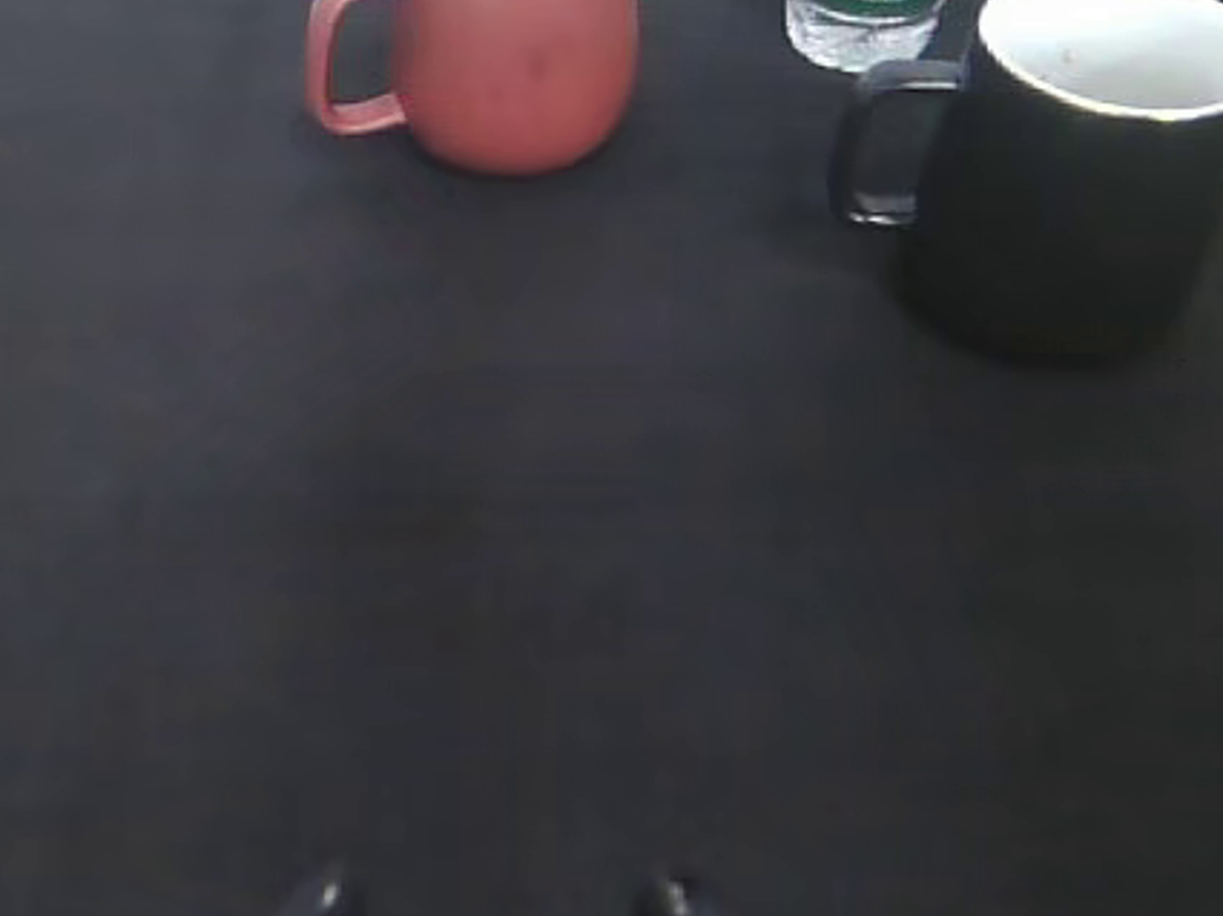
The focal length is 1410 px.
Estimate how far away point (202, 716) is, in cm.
35.2
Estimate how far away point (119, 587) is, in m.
0.381
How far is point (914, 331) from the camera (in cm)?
45.1
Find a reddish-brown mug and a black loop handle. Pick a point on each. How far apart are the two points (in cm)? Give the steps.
Reddish-brown mug: at (512, 70), depth ≈ 47.6 cm
Black loop handle: at (865, 208), depth ≈ 45.9 cm
Offset in the image plane ≈ 12.5 cm
Depth offset = 47.6 - 45.9 = 1.7 cm
Total distance = √(offset in the image plane² + depth offset²) = √(12.5² + 1.7²) = 12.6 cm
